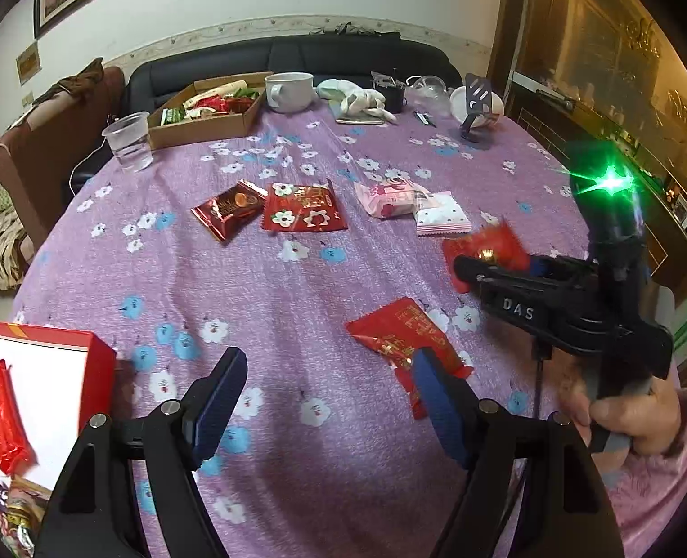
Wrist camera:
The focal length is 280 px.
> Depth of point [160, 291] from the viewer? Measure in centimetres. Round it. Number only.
18
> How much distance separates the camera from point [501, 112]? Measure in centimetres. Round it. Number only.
43
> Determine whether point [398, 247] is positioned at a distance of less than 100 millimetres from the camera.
no
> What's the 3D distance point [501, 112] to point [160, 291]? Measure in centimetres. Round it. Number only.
64
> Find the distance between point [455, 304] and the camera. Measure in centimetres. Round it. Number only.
20
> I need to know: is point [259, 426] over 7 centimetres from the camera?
yes
